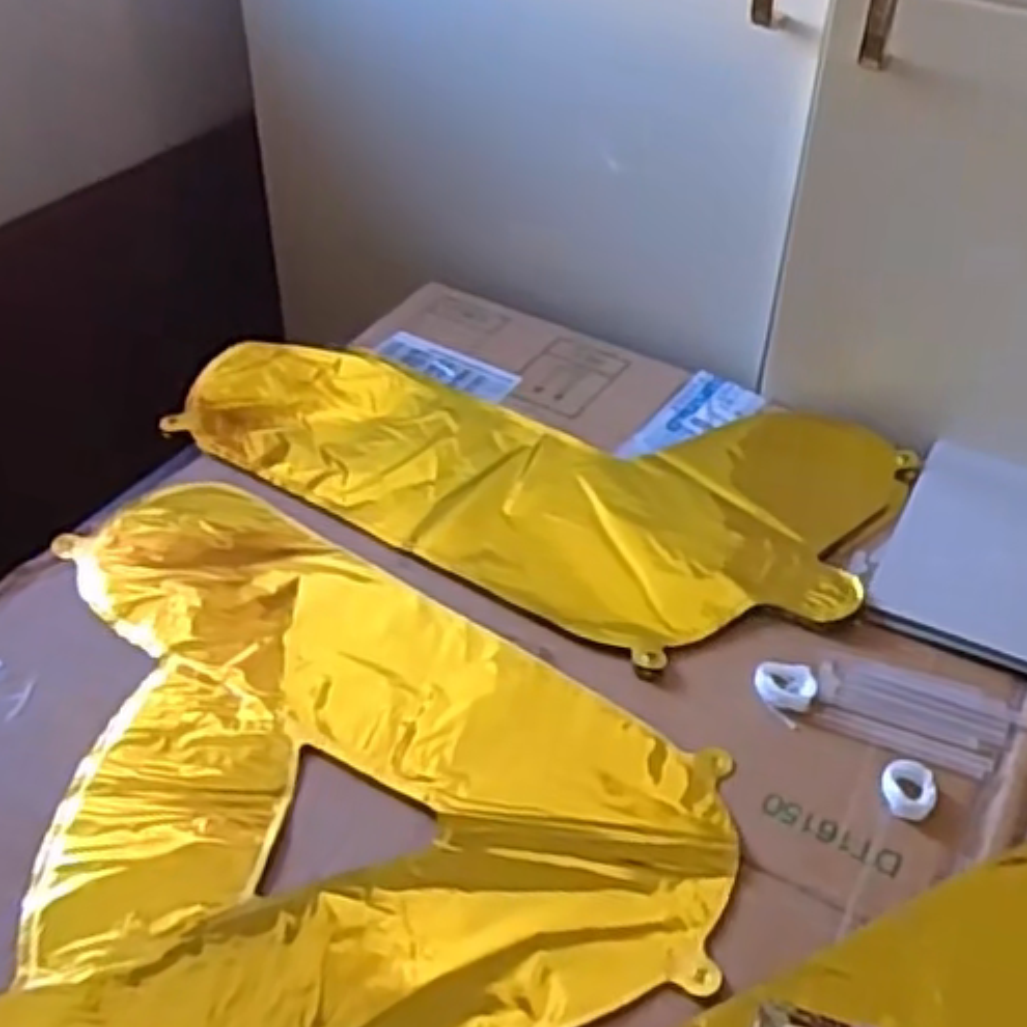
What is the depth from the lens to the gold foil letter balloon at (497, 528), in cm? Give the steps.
Opposite edges: (171, 418), (894, 519)
Physical span across the view ≈ 44.0 cm
Span in the image = √((894 − 171)² + (519 − 418)²) = 730 px
Focal length ≈ 1190 px
Depth = focal length × physical span ÷ span in the image = 1190 × 44.0 ÷ 730 = 71.7 cm
